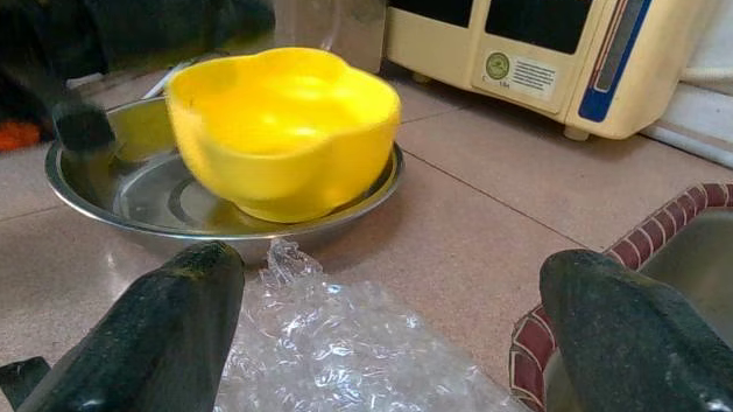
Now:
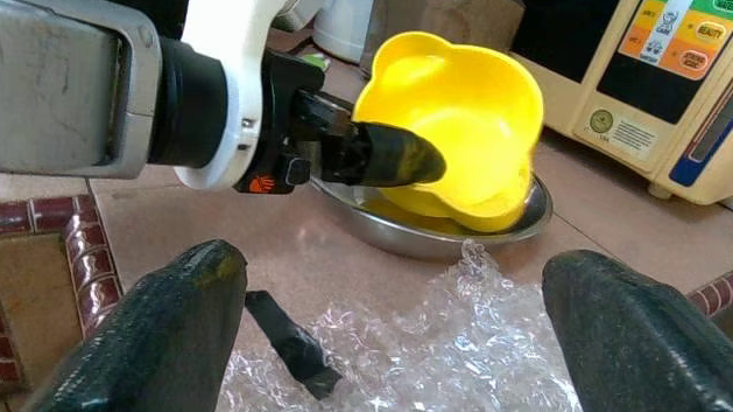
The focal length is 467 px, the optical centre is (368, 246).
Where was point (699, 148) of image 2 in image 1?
[604, 76]
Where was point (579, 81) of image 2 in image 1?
[466, 25]
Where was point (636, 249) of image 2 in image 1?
[553, 202]
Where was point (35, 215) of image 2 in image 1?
out of view
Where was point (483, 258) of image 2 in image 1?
[296, 261]
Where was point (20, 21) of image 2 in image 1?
out of view
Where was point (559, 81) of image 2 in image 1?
[445, 28]
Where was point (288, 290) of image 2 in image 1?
hidden
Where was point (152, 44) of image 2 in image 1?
out of view
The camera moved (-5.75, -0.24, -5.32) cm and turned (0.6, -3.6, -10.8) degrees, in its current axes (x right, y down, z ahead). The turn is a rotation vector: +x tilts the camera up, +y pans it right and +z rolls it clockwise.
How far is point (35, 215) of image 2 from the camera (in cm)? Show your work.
Same point in image 1: out of view, so can't triangulate
Estimated depth: about 22.7 cm
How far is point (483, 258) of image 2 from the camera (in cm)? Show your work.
Same point in image 1: (296, 261)
Lens distortion: small
With the camera's turn undone = (296, 261) rotated by (-0.6, 3.6, 10.8) degrees = (324, 255)
Shift in x = 324 - 483 = -159 px
Pixels from centre = 324 - 368 = -44 px
Depth = (focal length * move right - pixels from centre * move ahead) / shift = (467 * (-5.75) - (-44) * (-5.32)) / (-159) = (-2685.25 - 234.08) / (-159) = -2919.33 / (-159) = 18.4 cm
